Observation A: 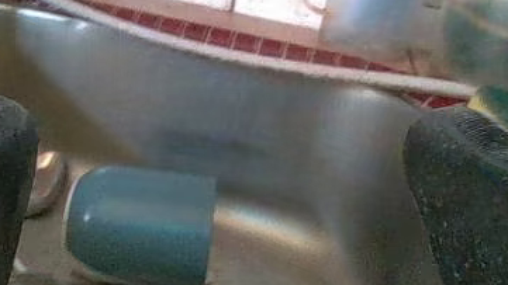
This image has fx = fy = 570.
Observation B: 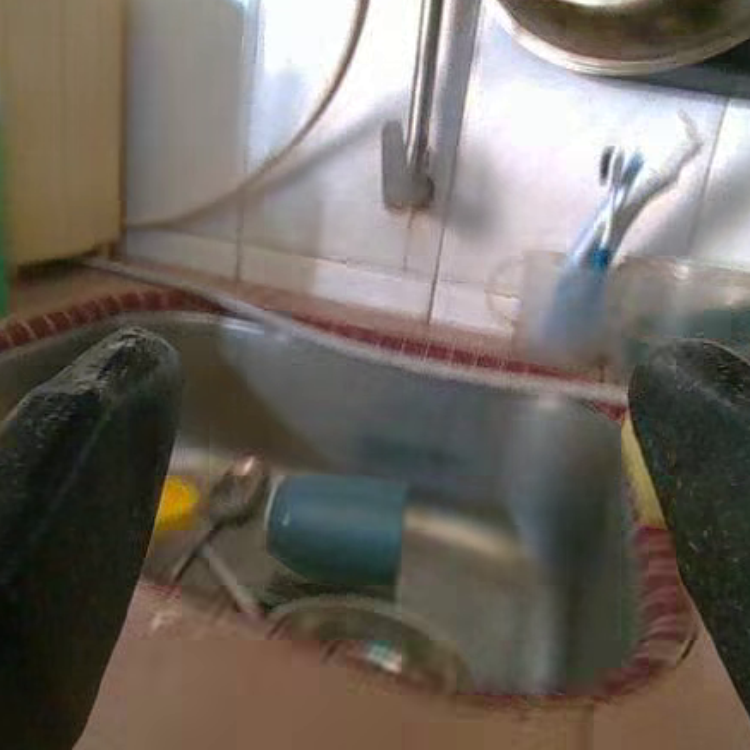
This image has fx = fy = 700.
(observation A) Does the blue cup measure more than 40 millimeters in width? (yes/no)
Yes.
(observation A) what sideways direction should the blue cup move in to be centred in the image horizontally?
Right.
